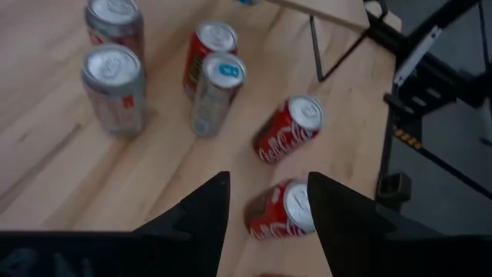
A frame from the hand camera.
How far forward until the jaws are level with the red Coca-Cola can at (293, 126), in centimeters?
20.7 cm
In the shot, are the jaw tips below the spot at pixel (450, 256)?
no
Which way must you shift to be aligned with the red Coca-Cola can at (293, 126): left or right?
right
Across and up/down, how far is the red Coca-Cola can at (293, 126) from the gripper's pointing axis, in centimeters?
right 4.7 cm and down 3.6 cm
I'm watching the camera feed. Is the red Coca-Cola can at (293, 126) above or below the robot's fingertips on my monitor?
above
